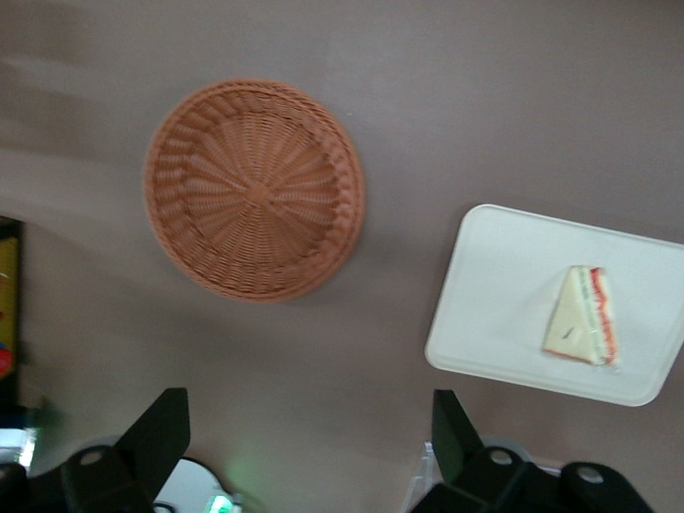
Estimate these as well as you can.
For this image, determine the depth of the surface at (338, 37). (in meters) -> approximately 0.542 m
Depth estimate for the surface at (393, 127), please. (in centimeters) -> approximately 57.0 cm
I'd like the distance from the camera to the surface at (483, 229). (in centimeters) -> approximately 60.0 cm
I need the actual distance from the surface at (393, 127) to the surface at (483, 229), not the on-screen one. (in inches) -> approximately 7.6 in
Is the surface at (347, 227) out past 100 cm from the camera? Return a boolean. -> false
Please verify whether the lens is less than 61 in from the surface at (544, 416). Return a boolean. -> true
